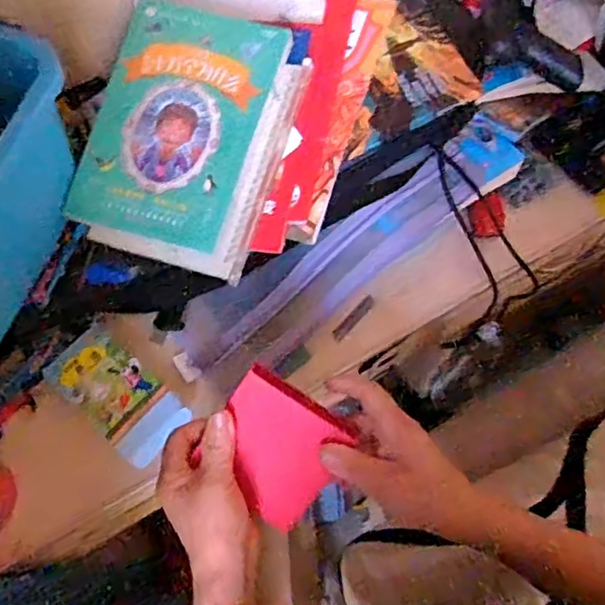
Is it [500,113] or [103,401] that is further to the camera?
[500,113]

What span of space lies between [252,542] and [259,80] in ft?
1.243

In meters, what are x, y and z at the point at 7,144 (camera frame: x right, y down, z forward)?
(-0.246, -0.131, 0.499)

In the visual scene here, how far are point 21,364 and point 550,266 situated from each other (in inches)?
23.45

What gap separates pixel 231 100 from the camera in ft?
1.733

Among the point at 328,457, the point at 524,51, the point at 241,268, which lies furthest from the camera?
the point at 524,51

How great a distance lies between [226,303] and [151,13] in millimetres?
276

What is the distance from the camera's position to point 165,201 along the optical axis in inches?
20.60

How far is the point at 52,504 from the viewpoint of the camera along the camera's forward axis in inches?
22.42

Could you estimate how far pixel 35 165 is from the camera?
51.5cm

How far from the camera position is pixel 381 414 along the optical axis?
0.439 metres

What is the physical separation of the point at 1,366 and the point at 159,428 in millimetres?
163

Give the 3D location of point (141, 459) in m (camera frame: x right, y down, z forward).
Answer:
(-0.146, 0.142, 0.542)

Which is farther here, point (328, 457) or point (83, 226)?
point (83, 226)

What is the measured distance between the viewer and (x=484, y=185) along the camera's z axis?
58.2 centimetres

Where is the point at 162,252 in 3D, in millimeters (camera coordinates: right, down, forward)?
(-124, -44, 530)

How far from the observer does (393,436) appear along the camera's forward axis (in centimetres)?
43.5

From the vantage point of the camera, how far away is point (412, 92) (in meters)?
0.561

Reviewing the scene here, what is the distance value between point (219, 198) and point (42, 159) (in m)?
0.157

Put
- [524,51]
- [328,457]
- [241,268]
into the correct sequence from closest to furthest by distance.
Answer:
1. [328,457]
2. [241,268]
3. [524,51]

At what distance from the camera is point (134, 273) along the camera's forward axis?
0.579m

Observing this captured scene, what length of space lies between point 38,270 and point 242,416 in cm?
24.4

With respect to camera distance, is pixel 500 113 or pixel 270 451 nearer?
pixel 270 451
